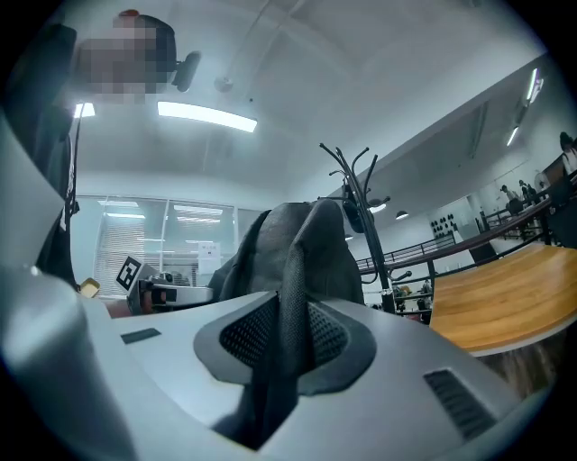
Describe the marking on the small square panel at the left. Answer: A black-and-white square marker pattern
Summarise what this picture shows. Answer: A fisheye view from a gripper shows dark fabric in front of it, in a bright room with a coat rack, a wooden surface and a person whose face is blurred.
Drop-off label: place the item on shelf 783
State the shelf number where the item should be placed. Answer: Shelf 783
Distance from camera: which is greater, the surface at column 276, row 128 or the surface at column 282, row 183? Answer: surface at column 282, row 183
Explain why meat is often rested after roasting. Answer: Resting lets the juices settle so less is lost when the meat is carved.
Find the distance between the surface at column 268, row 193 and the camera. [centimetres] Just the number. Answer: 273
What distance is the surface at column 206, row 222 from the camera at (centimetres)? Just the number. Answer: 190
i need the depth for the coat rack at column 353, row 181
[centimetres] Just the number. Answer: 60
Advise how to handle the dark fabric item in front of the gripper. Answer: Pinch a fold firmly and lift slowly
